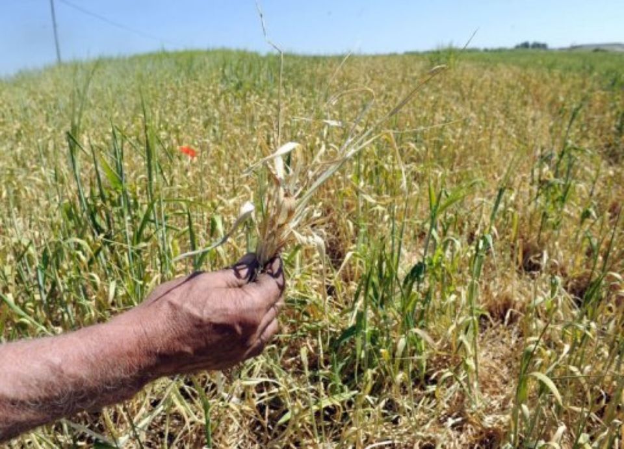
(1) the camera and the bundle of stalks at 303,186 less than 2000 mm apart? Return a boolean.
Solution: true
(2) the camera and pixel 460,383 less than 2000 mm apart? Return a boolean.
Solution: true
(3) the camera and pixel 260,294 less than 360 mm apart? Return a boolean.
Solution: false
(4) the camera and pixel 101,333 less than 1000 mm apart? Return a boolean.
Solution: true
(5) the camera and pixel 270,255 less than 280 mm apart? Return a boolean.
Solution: false
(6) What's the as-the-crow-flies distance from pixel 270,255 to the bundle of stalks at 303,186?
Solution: approx. 2.6 in
